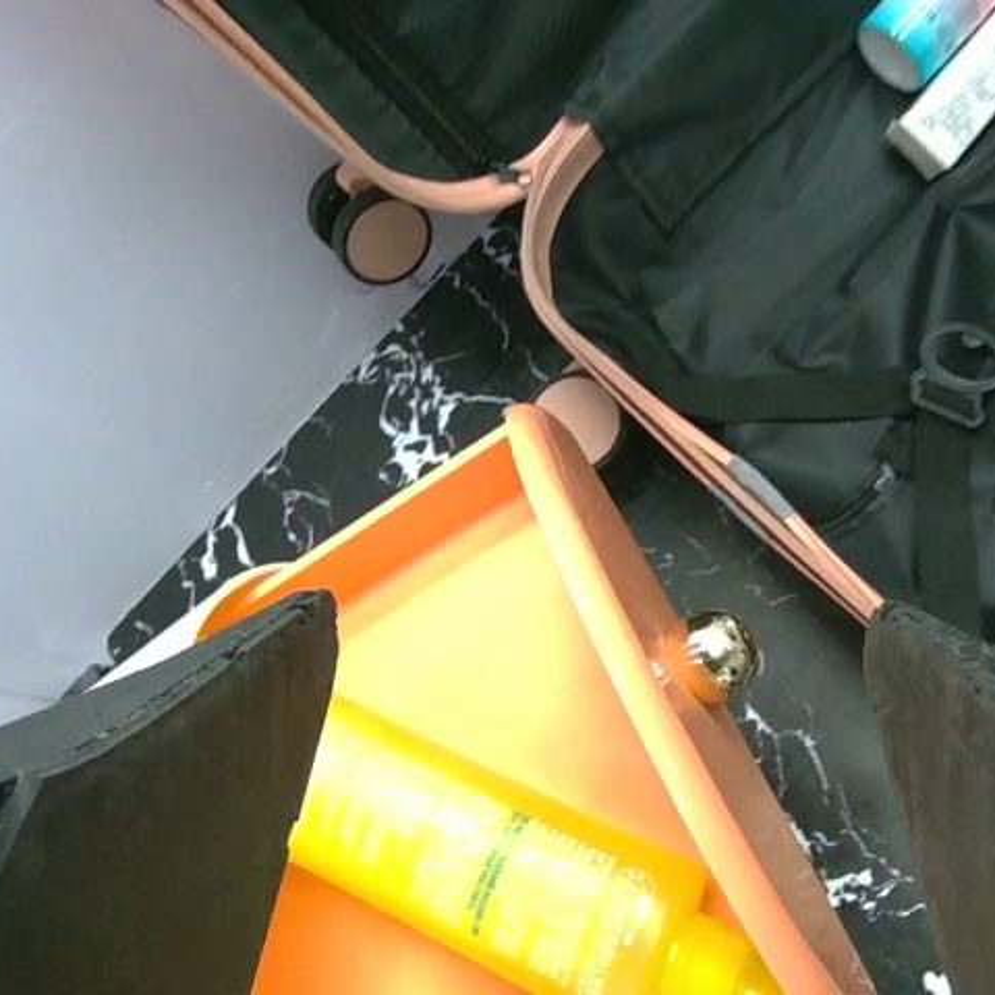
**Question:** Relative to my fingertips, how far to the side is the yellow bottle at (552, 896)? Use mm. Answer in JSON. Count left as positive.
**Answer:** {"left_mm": 12}

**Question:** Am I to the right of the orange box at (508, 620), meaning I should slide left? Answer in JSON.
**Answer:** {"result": true}

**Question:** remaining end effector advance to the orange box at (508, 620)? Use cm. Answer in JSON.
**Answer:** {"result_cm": 6.4}

